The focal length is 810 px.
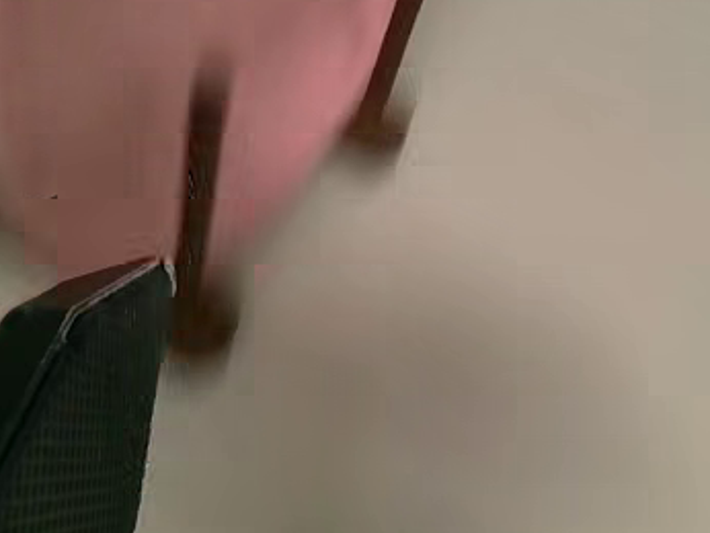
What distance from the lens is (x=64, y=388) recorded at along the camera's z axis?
0.071 meters

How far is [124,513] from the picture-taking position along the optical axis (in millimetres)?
86

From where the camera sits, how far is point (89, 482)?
0.076 m

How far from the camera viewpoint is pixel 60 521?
0.070m

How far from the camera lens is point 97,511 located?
0.257 feet

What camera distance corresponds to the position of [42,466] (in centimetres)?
6.7
